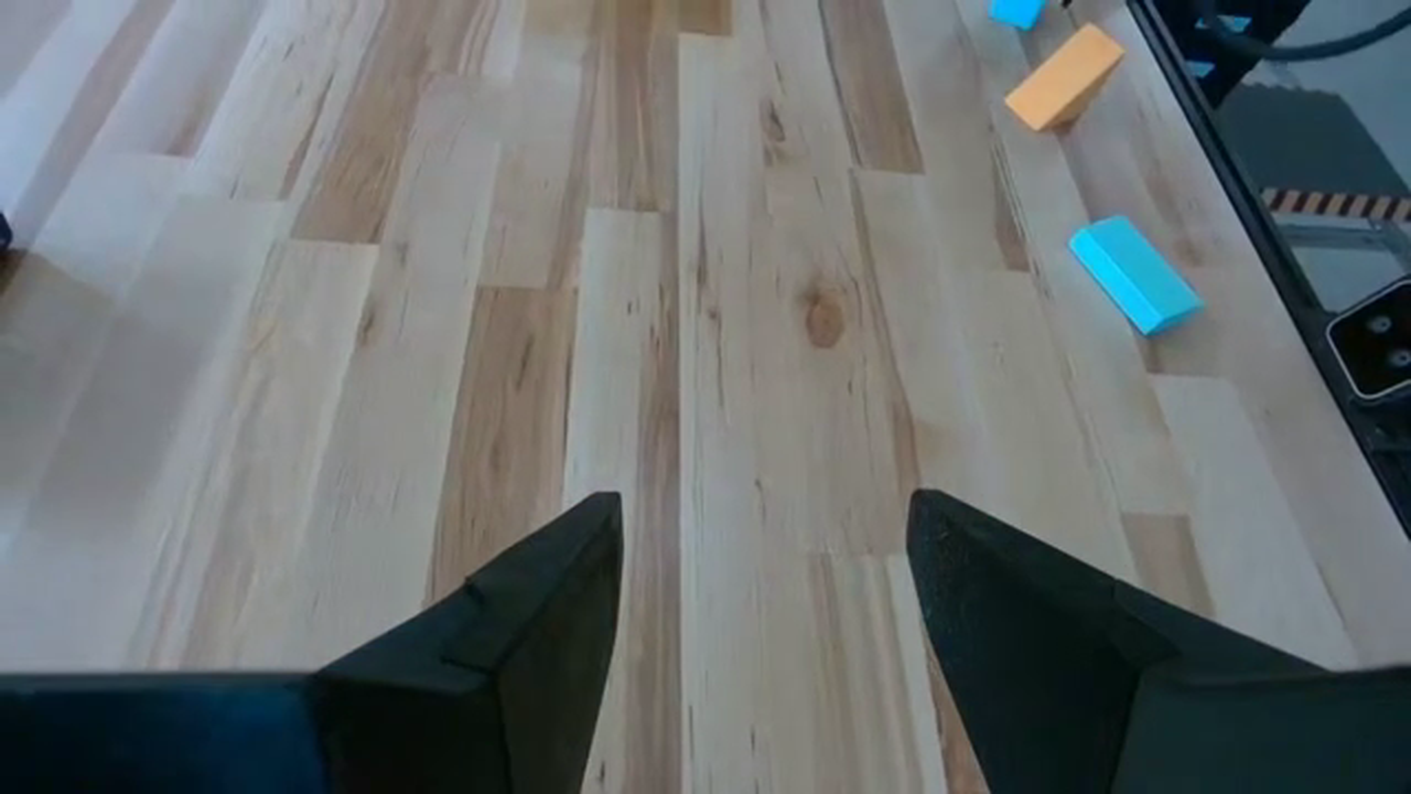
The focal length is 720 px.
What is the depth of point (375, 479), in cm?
26.1
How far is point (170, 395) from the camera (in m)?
0.266
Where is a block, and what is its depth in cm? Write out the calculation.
Position in the image: (1154, 296)
Edge pixels: (1089, 225), (1176, 322)
Size in pixels = sqrt((1176 - 1089)^2 + (322 - 225)^2) = 130 px
Physical size ≈ 6.3 cm
Depth = focal length * physical size / size in pixels = 720 * 6.3 / 130 = 34.9 cm
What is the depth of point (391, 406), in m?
0.276
